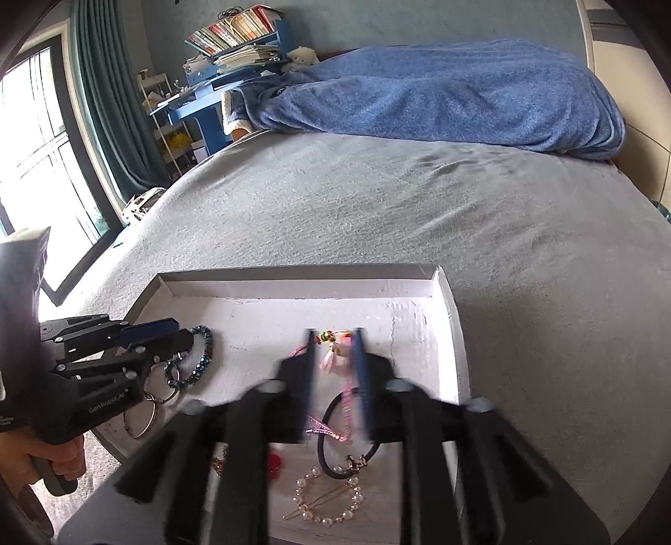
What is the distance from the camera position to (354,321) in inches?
7.90

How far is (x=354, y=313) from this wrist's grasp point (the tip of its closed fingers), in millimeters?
79

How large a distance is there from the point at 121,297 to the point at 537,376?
489mm

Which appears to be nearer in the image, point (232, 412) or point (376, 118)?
point (232, 412)

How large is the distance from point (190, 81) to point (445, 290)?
6.613ft

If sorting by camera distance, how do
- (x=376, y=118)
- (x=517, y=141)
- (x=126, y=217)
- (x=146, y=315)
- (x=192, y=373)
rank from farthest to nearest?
1. (x=126, y=217)
2. (x=376, y=118)
3. (x=517, y=141)
4. (x=146, y=315)
5. (x=192, y=373)

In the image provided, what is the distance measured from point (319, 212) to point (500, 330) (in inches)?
10.57

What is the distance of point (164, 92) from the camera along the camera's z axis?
133.5 centimetres

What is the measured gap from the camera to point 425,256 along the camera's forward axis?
252 millimetres

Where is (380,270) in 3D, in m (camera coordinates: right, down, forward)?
(0.037, -0.003, 0.195)

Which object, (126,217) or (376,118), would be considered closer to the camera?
(376,118)

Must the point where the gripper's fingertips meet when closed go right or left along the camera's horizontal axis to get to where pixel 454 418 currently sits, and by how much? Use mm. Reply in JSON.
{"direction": "right", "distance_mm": 39}

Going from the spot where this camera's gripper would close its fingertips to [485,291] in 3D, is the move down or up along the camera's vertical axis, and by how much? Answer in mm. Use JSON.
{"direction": "up", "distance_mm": 21}

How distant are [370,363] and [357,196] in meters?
0.307

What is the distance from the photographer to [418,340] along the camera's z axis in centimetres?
17.6

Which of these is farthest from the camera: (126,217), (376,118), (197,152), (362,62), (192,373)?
(197,152)

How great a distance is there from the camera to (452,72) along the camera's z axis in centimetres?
57.0

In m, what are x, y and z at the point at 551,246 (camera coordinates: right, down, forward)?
(0.263, -0.034, 0.225)

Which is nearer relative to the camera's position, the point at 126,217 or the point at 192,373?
the point at 192,373

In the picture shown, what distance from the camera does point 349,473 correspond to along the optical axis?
11.3cm

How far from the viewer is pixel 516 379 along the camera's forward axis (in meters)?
0.139

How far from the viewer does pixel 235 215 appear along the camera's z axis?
1.305 feet

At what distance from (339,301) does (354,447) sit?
119 mm

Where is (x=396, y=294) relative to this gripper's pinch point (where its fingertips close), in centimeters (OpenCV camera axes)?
(5.1, -2.1, 7.5)

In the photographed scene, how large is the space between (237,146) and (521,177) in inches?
29.06

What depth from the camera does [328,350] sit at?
0.181 meters

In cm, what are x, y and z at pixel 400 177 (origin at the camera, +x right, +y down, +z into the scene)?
(11.1, -15.8, 39.0)
